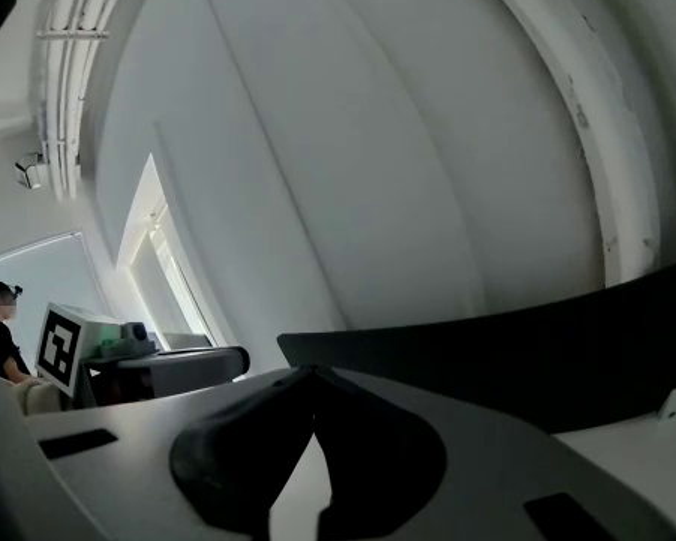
Question: Verify: the spot at (406, 164) has smaller depth from the camera than the spot at (167, 339). Write 1 for yes and 0 for no.
Answer: 1

Question: How far from the camera would you say the spot at (481, 291) is? Tell me briefly.
Answer: Depth: 36.7 cm.

Question: Let me know the depth of the spot at (125, 286). Tell me briefly.
Answer: 193.9 cm from the camera.

